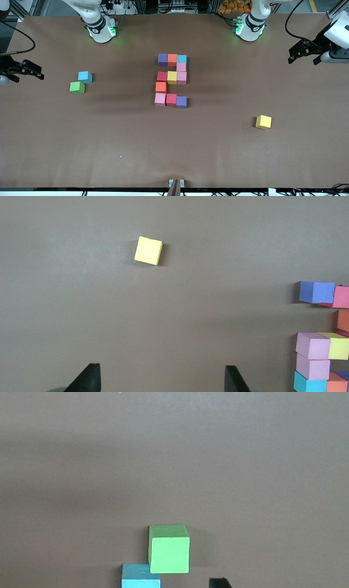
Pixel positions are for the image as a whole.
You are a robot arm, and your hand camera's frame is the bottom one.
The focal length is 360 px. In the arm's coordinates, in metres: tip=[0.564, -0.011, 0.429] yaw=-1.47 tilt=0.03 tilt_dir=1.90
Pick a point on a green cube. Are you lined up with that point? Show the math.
Green cube: pixel (170, 548)
Spot straight below the gripper: (127, 458)
Error right in the picture ≈ 0.066 m
Error up in the picture ≈ -0.135 m
Picture right, in the arm's axes = (cos(yaw), sin(yaw)) = (cos(-1.47), sin(-1.47)) = (0.101, -0.995)
Picture up, in the arm's axes = (-sin(yaw), cos(yaw)) = (0.995, 0.101)
Move = error right · picture right + error up · picture up = 0.066 · (0.101, -0.995) + (-0.135) · (0.995, 0.101) = (-0.128, -0.079) m
Target = tip + move = (0.564, -0.011) + (-0.128, -0.079) = (0.436, -0.090) m
Distance to move = √((-0.128)² + (-0.079)²) = 0.150 m
Lined up (within 0.02 m)? 0.150 ≥ 0.02, so no
